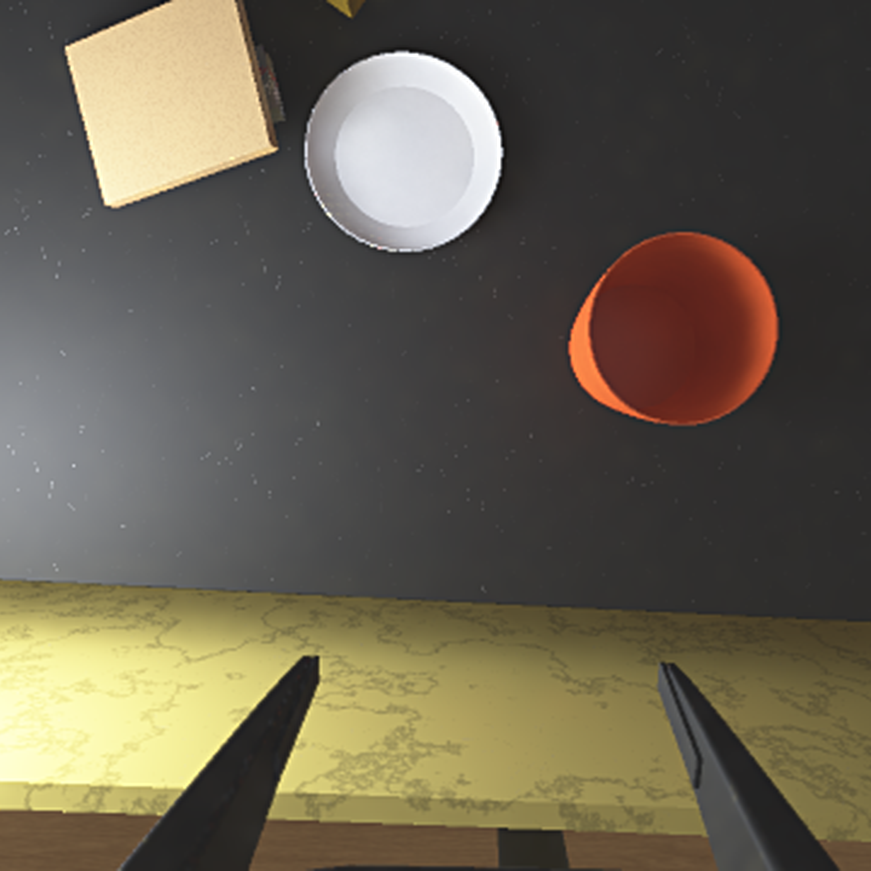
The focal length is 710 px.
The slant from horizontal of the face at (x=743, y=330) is 87°.
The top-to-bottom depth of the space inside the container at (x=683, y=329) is 160 mm.
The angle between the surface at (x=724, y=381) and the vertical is 3°.
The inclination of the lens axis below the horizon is 86°.
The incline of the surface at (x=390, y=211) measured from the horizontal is 1°.
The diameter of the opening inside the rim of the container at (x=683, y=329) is 136 mm.
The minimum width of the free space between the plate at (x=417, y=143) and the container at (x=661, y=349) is 127 mm.
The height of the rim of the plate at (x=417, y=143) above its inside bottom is 12 mm.
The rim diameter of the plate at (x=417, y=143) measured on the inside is 178 mm.
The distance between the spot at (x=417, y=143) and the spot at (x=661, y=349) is 300 mm.
